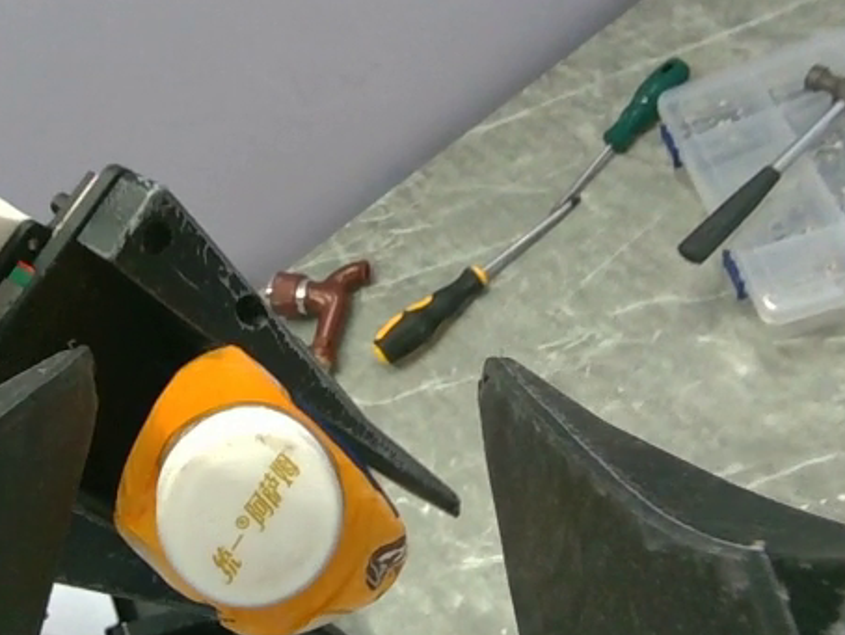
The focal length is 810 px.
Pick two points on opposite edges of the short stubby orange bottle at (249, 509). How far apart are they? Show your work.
Actual span ≈ 5.9 cm
Edges: (150, 410), (352, 612)
Span in pixels = √((352 - 150)² + (612 - 410)²) = 286 px
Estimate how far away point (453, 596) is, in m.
0.52
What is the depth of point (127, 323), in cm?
19.0
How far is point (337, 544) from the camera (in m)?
0.15
